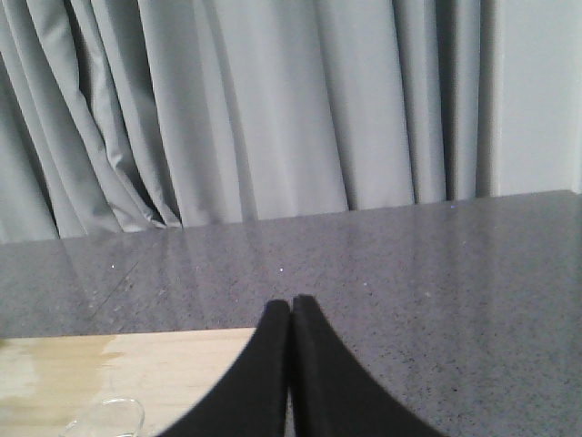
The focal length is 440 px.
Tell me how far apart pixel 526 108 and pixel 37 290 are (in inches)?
30.06

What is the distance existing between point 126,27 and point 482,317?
625 millimetres

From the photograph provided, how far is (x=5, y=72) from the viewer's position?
2.439 ft

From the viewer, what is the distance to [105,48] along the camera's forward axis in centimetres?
67.3

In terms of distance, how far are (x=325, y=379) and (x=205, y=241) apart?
2.131ft

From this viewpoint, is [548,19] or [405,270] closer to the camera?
[405,270]

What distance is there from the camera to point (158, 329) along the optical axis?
0.493 metres

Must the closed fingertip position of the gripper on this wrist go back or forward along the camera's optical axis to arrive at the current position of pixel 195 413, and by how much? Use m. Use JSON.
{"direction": "back", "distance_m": 0.049}

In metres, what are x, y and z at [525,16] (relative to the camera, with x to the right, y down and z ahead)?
(0.330, -0.275, 0.643)

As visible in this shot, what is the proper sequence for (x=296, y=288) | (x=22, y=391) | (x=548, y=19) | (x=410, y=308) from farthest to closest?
(x=548, y=19) > (x=296, y=288) > (x=410, y=308) > (x=22, y=391)

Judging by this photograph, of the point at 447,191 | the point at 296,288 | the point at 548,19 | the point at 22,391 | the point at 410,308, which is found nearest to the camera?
the point at 22,391

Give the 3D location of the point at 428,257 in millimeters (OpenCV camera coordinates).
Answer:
(171, 61, 570)

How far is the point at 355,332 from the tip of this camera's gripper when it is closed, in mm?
343

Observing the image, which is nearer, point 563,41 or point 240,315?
point 240,315

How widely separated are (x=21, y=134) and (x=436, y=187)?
0.713 metres

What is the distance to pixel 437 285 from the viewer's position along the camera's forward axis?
0.504 m

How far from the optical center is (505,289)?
48.0 centimetres

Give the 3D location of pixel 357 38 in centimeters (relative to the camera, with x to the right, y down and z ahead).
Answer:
(9.5, -25.6, 67.5)

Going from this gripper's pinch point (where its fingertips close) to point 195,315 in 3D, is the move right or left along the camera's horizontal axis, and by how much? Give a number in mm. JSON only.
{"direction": "left", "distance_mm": 113}

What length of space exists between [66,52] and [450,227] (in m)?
0.630

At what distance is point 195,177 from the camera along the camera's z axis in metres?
0.759

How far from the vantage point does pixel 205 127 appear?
74.7cm

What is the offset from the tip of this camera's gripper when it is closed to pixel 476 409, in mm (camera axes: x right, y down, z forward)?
(136, 119, 220)

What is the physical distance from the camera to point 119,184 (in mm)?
754

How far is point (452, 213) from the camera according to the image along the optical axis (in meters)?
0.692

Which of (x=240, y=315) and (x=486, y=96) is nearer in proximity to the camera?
(x=240, y=315)

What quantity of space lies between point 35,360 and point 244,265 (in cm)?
26.3
